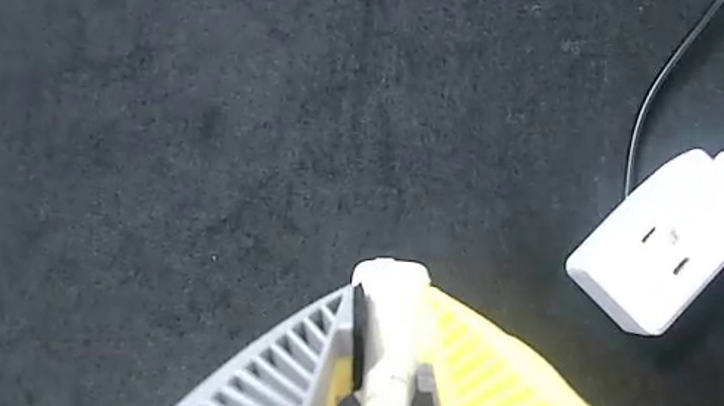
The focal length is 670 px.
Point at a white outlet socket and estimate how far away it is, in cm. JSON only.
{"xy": [665, 259], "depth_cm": 18.4}
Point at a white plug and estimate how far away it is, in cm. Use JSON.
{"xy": [386, 365], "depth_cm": 12.6}
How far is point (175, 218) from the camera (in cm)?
22.4
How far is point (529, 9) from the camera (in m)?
0.230
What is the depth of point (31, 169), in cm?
23.4
